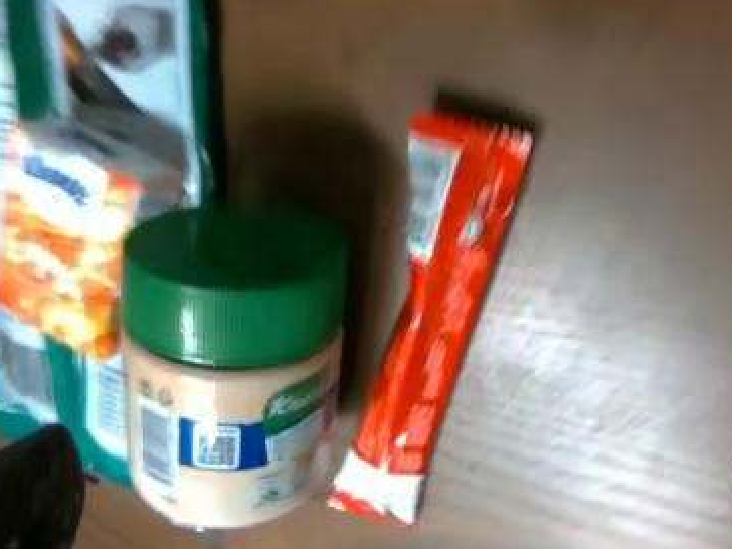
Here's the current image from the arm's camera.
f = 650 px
The green packet seen at (93, 63) or the green-lid jar seen at (232, 383), which one's closer? Answer: green-lid jar
How much distance separates the camera from the surface at (35, 336), in cm? Just the number. Answer: 28.7
What depth does the camera see the red sachet seen at (437, 316) at, in cm? Just the number. Answer: 19.5
How far do you reckon the green packet seen at (93, 63) is from the red sachet seen at (437, 316), in cm? Just the number. Answer: 14.6
What's the z-distance of the surface at (497, 435) from the camera, in cm? Just the number. Answer: 21.7
What's the depth of the surface at (256, 218) in this frame, in cm? Just the number. Answer: 21.4
